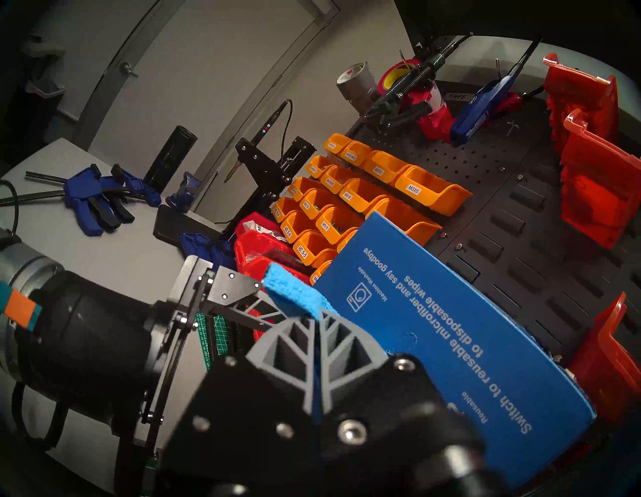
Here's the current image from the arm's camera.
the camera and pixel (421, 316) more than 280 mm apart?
no

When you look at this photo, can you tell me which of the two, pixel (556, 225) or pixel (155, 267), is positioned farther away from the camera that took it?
pixel (155, 267)

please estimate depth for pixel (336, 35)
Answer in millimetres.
1628 mm

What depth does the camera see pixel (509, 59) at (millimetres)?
554 mm

